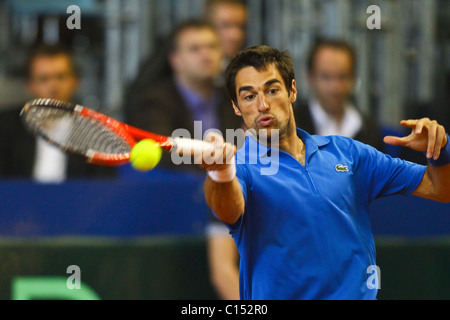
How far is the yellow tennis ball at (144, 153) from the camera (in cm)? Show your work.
Opposite edges: (130, 155), (162, 155)
Real size ≈ 10.1 cm
Size in pixels = 162 − 130 = 32 px
Focal length ≈ 1600 px
Distance = focal length × real size ÷ size in pixels = 1600 × 10.1 ÷ 32 = 505.0 cm
